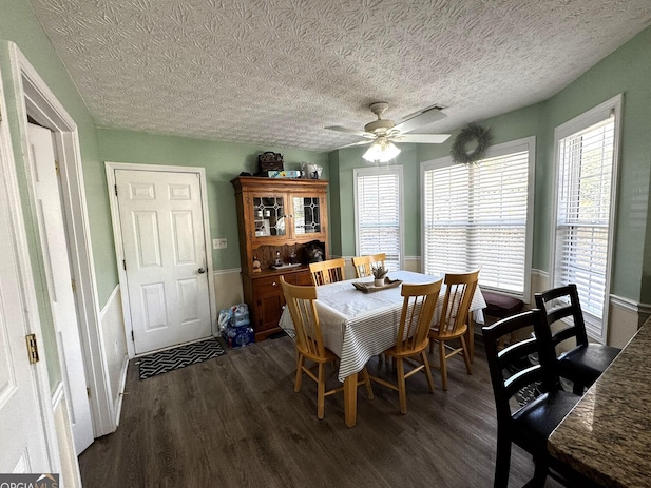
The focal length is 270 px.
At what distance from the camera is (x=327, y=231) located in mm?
4037

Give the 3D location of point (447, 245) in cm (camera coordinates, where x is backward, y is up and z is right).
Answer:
(-365, -1, 161)

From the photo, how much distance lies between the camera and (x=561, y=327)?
258 centimetres

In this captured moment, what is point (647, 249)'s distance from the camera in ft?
5.71

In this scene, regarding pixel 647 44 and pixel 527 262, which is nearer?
pixel 647 44

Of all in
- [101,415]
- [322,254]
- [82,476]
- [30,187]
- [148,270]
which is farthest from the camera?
[322,254]

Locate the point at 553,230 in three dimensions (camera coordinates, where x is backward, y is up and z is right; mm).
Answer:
(-2603, 128, 2131)

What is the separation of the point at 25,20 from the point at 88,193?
1.20 meters

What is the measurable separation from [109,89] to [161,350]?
8.76ft

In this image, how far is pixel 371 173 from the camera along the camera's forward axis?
3967 mm

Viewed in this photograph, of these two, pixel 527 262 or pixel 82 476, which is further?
pixel 527 262

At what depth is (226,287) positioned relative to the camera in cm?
355

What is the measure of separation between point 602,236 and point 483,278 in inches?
52.9

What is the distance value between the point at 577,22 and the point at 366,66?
1170 mm

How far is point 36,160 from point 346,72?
1.93 meters

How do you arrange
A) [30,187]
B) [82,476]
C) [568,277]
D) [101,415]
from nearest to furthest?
[30,187] → [82,476] → [101,415] → [568,277]

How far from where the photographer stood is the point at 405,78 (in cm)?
206

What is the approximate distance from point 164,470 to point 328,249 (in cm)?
305

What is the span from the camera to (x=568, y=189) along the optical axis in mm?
2476

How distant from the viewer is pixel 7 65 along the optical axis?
37.4 inches

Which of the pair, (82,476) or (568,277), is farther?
(568,277)

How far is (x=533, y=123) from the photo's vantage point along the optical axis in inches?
110

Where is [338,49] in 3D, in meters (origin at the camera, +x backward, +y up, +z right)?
(-1.66, 1.18, 0.07)
